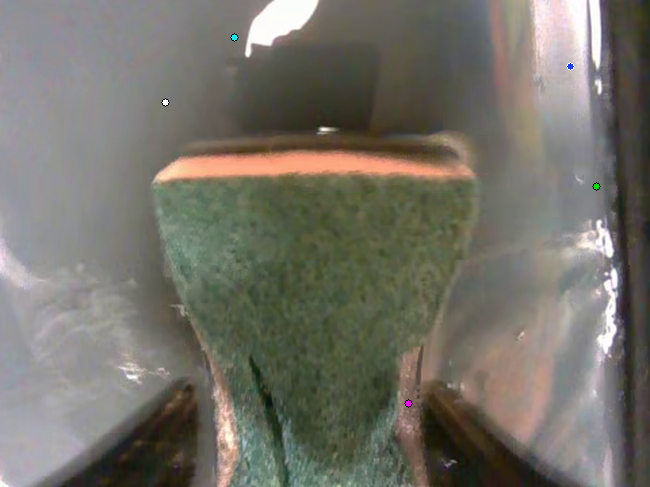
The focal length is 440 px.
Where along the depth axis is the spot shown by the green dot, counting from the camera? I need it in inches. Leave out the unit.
3.7

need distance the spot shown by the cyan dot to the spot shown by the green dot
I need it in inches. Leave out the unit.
3.2

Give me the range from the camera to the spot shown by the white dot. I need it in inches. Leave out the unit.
3.4

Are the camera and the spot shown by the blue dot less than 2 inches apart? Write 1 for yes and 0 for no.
0

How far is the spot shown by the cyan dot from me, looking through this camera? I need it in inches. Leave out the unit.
3.3

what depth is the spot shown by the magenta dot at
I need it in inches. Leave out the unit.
3.3

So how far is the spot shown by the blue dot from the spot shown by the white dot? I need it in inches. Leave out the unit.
3.2

